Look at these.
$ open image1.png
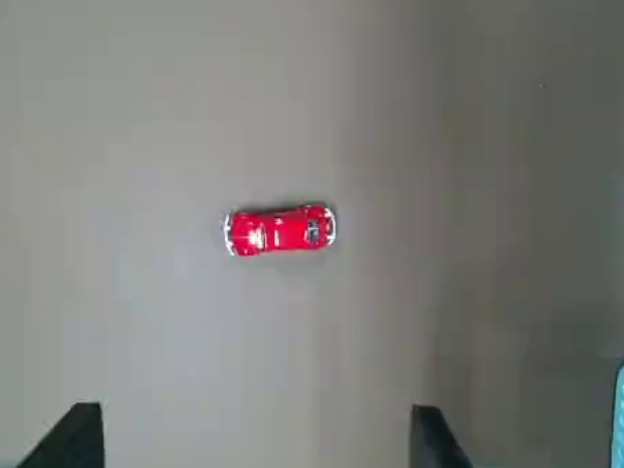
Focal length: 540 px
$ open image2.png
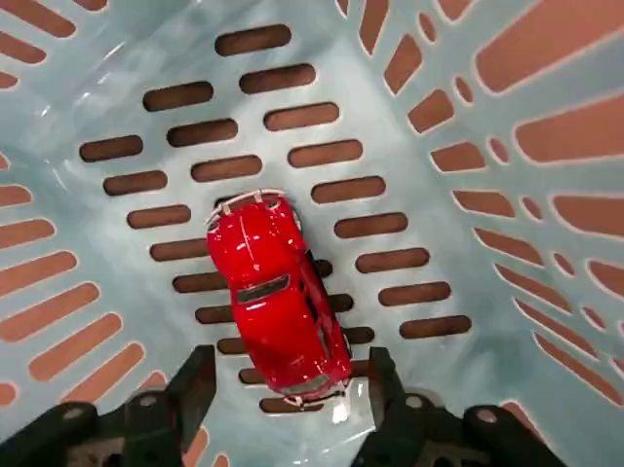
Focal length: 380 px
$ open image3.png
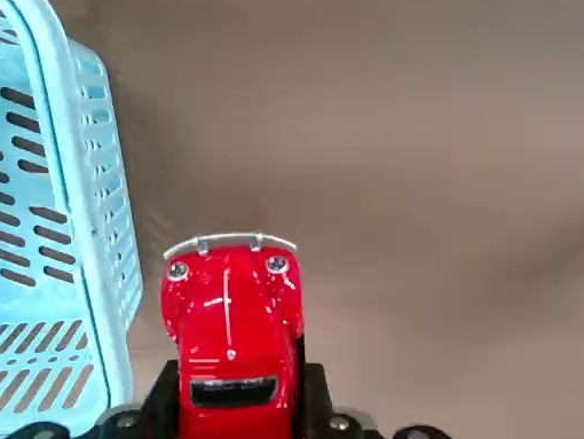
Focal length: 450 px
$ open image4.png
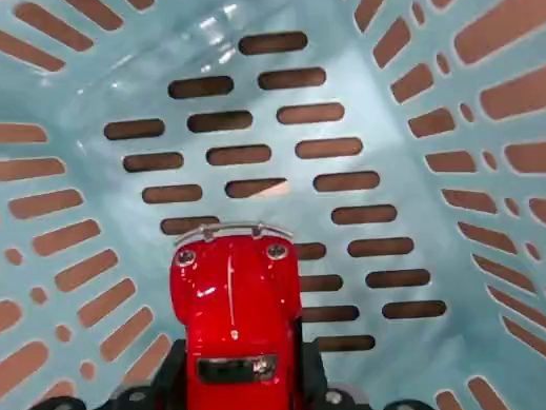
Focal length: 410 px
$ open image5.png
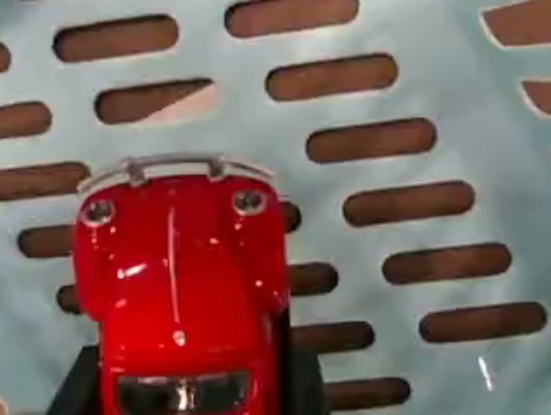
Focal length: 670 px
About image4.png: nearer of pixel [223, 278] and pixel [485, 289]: pixel [223, 278]
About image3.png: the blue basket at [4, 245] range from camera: 43.4 centimetres
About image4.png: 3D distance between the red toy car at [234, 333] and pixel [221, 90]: 15.6 centimetres
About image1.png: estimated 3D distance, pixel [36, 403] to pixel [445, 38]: 61.2 centimetres
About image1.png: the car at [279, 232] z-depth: 55.3 centimetres
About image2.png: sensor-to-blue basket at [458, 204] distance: 17.3 centimetres
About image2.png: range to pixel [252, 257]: 15.5 centimetres
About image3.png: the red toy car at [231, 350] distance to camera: 12.5 centimetres
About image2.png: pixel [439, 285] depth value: 19.8 centimetres
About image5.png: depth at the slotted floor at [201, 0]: 18.9 centimetres
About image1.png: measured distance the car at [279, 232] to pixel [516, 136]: 27.2 centimetres
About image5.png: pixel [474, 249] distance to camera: 20.3 centimetres
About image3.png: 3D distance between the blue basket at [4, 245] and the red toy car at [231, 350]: 41.5 centimetres
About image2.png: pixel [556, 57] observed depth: 6.8 centimetres
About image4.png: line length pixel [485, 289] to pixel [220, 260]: 16.3 centimetres
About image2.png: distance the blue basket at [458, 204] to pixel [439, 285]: 4.7 centimetres
